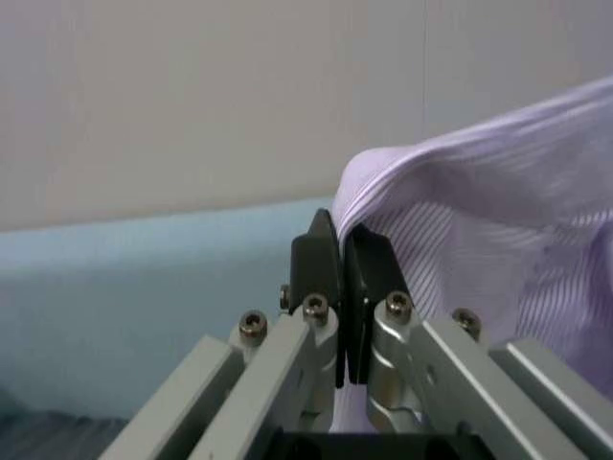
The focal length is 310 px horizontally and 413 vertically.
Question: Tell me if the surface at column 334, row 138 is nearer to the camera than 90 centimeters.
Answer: yes

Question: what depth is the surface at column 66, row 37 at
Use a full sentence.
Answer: The surface at column 66, row 37 sits 58.4 centimeters from the camera.

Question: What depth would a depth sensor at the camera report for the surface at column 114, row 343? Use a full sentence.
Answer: The surface at column 114, row 343 is at a depth of 70.2 centimeters.

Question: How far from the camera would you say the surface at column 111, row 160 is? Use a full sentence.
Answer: The depth at the surface at column 111, row 160 is 68.0 centimeters.

